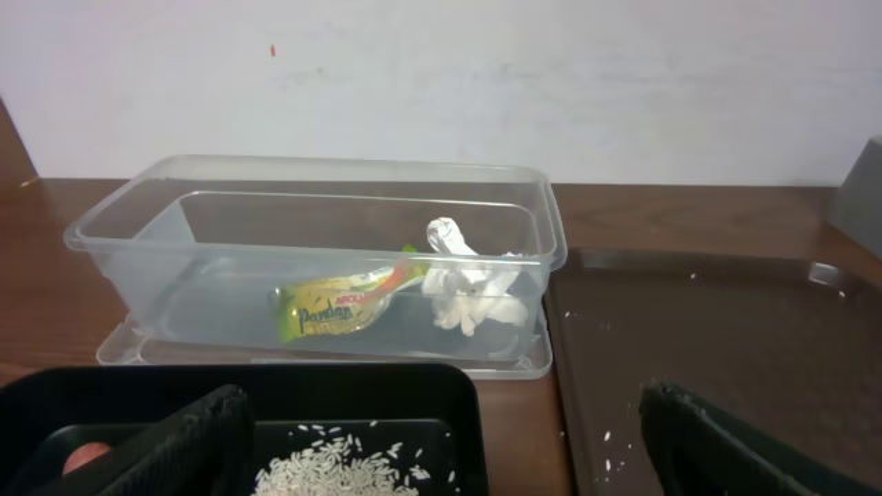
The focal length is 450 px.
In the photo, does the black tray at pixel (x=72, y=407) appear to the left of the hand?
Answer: Yes.
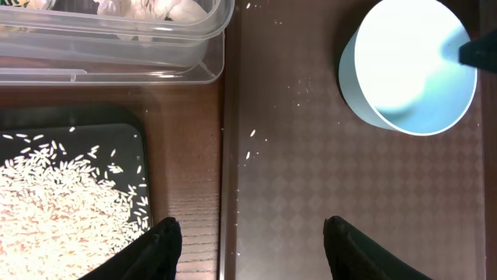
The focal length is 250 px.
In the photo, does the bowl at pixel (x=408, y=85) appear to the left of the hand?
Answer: No.
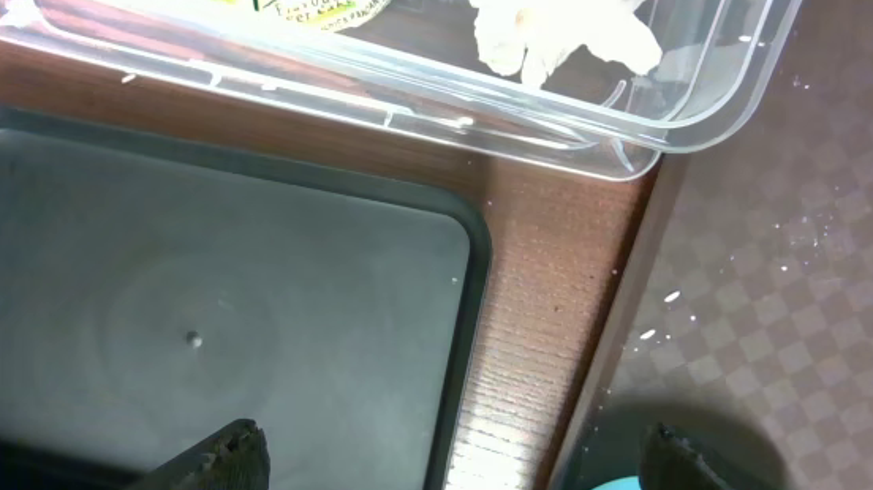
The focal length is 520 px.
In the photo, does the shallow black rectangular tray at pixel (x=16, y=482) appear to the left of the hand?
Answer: Yes.
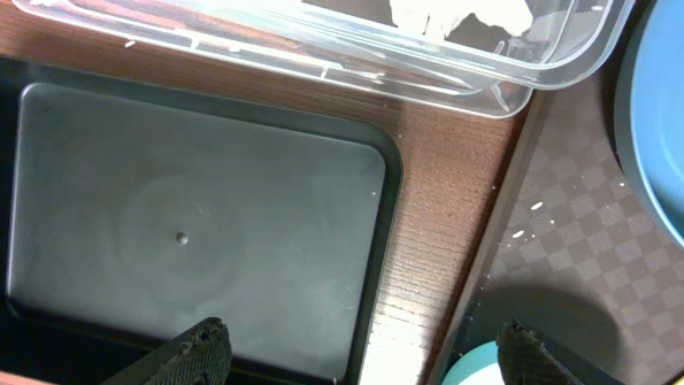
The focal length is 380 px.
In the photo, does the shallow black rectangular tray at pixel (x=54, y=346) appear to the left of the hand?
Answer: Yes.
